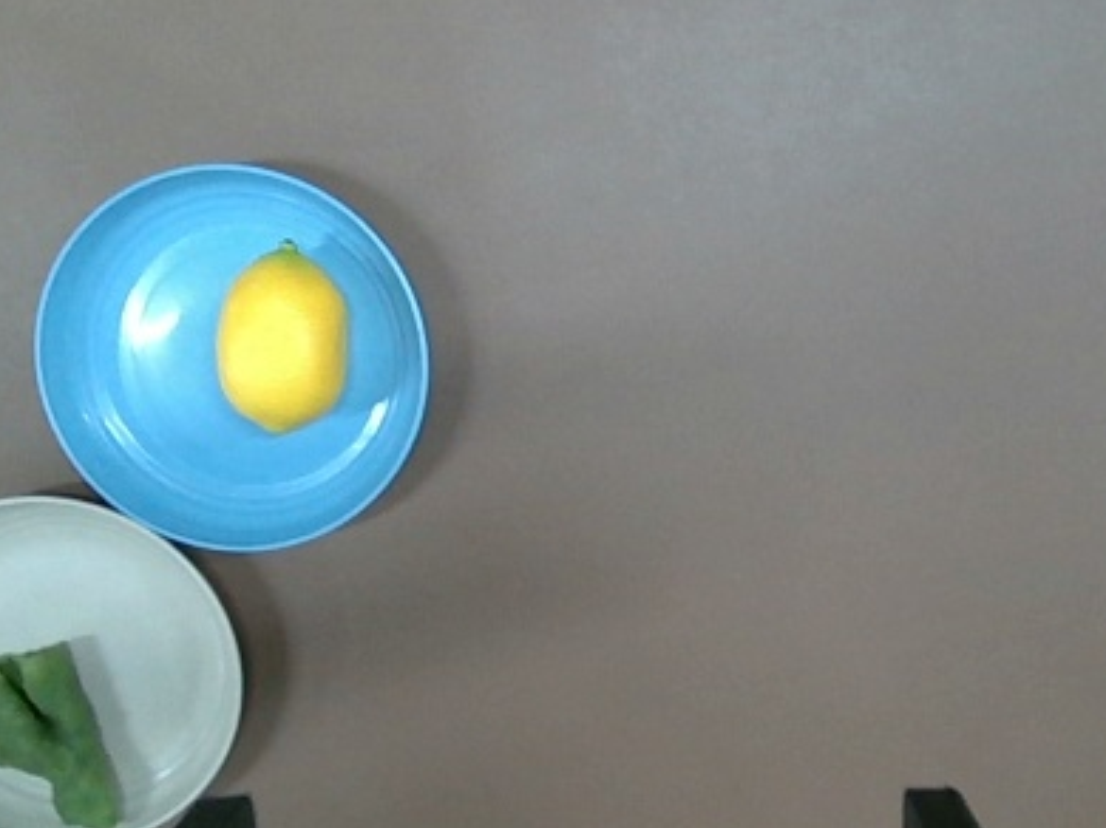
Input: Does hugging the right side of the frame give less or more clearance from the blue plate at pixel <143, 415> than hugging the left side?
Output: more
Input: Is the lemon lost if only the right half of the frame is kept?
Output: yes
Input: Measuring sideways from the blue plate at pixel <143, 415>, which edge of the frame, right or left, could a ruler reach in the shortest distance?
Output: left
